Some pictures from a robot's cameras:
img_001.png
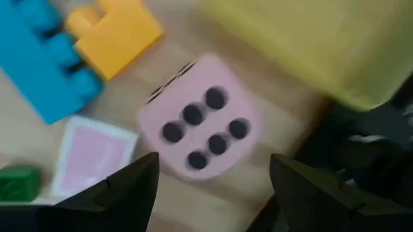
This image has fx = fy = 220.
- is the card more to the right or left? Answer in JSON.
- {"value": "left"}
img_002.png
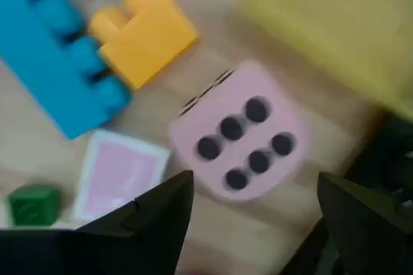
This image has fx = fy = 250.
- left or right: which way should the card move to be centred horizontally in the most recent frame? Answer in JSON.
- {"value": "right"}
